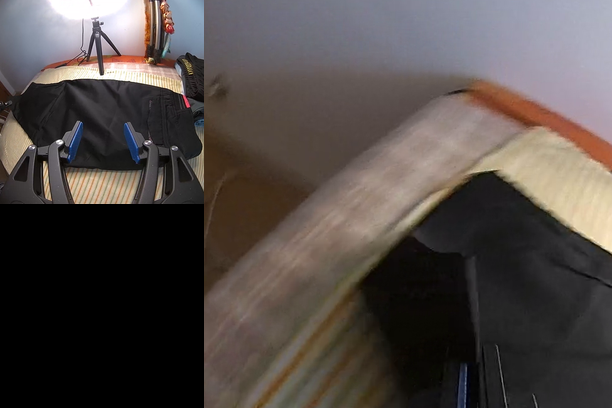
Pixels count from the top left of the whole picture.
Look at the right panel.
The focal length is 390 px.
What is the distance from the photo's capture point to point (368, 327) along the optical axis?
183 mm

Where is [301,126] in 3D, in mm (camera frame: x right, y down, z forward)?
(-181, -132, 626)

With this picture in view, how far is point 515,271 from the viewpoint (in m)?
0.225

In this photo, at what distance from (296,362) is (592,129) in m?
0.391

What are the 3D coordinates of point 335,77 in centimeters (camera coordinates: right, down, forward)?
(-11.0, -18.5, 53.8)

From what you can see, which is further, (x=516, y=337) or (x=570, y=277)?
(x=570, y=277)

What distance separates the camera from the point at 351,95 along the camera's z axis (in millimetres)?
544

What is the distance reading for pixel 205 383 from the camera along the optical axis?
5.92 inches

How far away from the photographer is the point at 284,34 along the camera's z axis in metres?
0.534

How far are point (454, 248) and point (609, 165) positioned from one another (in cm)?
24.5

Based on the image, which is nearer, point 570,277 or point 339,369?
point 339,369

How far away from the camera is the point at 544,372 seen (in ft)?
0.589

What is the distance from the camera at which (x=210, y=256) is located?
0.603 metres

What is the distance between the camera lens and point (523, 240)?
0.244 meters

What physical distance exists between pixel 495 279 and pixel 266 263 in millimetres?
132

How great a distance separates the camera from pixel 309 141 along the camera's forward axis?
2.097 ft

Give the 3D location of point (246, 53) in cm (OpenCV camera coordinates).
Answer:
(-28.6, -26.3, 58.9)

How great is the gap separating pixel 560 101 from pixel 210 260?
58.7cm

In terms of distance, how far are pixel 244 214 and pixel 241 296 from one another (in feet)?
1.767

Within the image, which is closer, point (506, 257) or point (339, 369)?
point (339, 369)

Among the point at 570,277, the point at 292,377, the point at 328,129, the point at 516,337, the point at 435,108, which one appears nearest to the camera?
the point at 292,377

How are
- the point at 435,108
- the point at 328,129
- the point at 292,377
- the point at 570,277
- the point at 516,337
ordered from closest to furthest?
1. the point at 292,377
2. the point at 516,337
3. the point at 570,277
4. the point at 435,108
5. the point at 328,129

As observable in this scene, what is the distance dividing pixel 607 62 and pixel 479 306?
309mm
